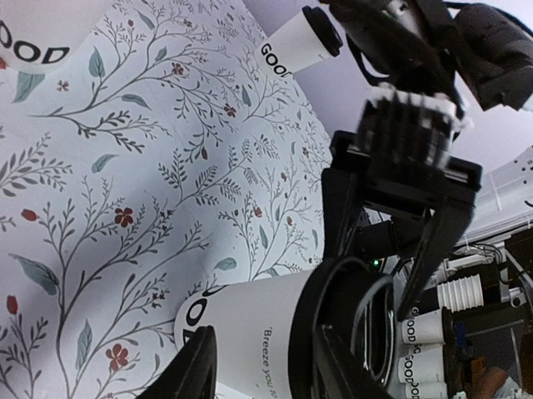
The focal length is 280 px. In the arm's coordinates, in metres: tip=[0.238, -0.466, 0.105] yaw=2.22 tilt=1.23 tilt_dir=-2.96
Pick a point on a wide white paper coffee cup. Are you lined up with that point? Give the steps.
Wide white paper coffee cup: pixel (42, 32)
Where the gripper would land, going straight down: (137, 334)
Gap right in the image ≈ -0.128 m
Gap up in the image ≈ 0.126 m
Image right, in the arm's axes = (cos(yaw), sin(yaw)) = (cos(2.22), sin(2.22)) = (-0.605, 0.797)
Image up, in the arm's axes = (-sin(yaw), cos(yaw)) = (-0.797, -0.605)
Move = gap right · image right + gap up · image up = -0.128 · (-0.605, 0.797) + 0.126 · (-0.797, -0.605) = (-0.023, -0.178) m
Goal = tip + move = (0.238, -0.466) + (-0.023, -0.178) = (0.215, -0.644) m
Length of the move = √((-0.023)² + (-0.178)²) = 0.179 m
Lined up (within 0.02 m)? 0.179 ≥ 0.02, so no
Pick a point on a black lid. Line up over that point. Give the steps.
Black lid: pixel (319, 21)
Where the gripper would land, going straight down: (137, 334)
Gap right in the image ≈ 0.086 m
Gap up in the image ≈ 0.372 m
Image right, in the arm's axes = (cos(yaw), sin(yaw)) = (cos(2.22), sin(2.22)) = (-0.605, 0.797)
Image up, in the arm's axes = (-sin(yaw), cos(yaw)) = (-0.797, -0.605)
Move = gap right · image right + gap up · image up = 0.086 · (-0.605, 0.797) + 0.372 · (-0.797, -0.605) = (-0.349, -0.157) m
Goal = tip + move = (0.238, -0.466) + (-0.349, -0.157) = (-0.111, -0.623) m
Length of the move = √((-0.349)² + (-0.157)²) = 0.383 m
Lined up before the move (within 0.02 m)? 0.383 ≥ 0.02, so no
